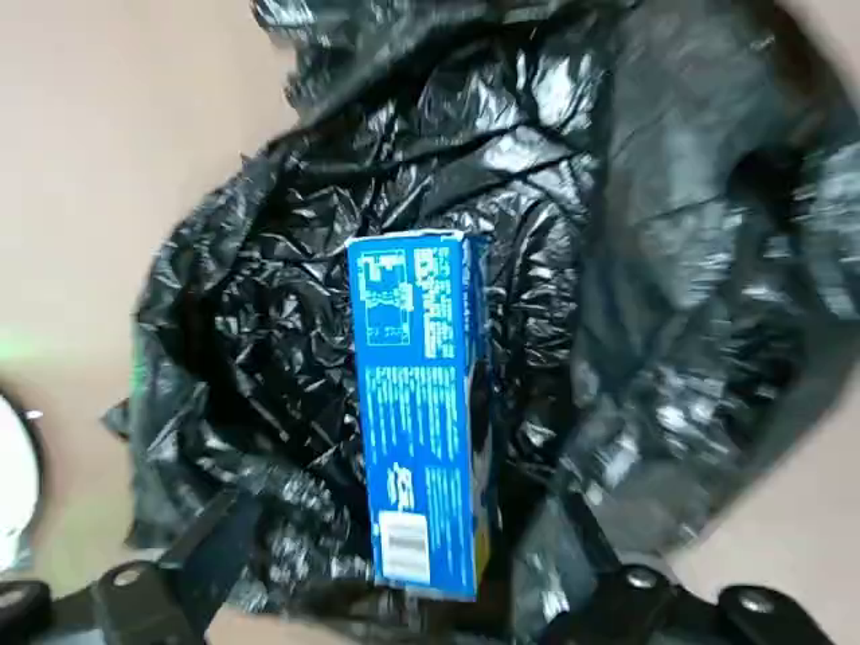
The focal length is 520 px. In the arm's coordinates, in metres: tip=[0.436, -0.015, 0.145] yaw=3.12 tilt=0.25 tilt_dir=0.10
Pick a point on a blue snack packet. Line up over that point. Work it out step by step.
Blue snack packet: pixel (417, 402)
Going straight down, the gripper lands at: (464, 410)
Gap right in the image ≈ -0.023 m
Gap up in the image ≈ 0.003 m
Image right, in the arm's axes = (cos(yaw), sin(yaw)) = (cos(3.12), sin(3.12)) = (-1.000, 0.022)
Image up, in the arm's axes = (-sin(yaw), cos(yaw)) = (-0.022, -1.000)
Move = gap right · image right + gap up · image up = -0.023 · (-1.000, 0.022) + 0.003 · (-0.022, -1.000) = (0.023, -0.004) m
Goal = tip + move = (0.436, -0.015) + (0.023, -0.004) = (0.459, -0.019) m
Distance to move = √(0.023² + (-0.004)²) = 0.023 m
Lined up to begin with (within 0.02 m)? 0.023 ≥ 0.02, so no
